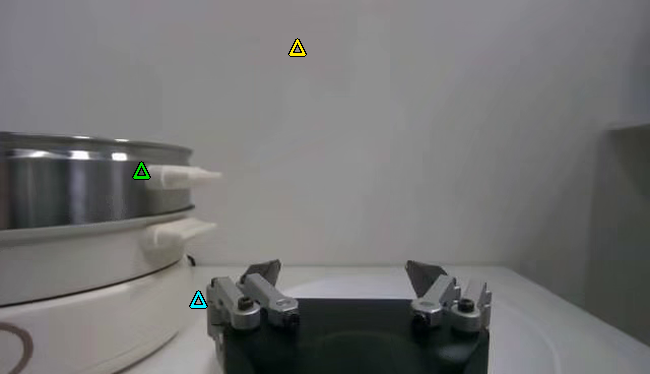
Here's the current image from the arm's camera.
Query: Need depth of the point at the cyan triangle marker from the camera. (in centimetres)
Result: 51.2
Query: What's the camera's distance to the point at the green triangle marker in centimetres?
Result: 31.8
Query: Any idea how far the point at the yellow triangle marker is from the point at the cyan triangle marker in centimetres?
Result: 50.0
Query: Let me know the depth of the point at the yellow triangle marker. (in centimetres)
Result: 66.8
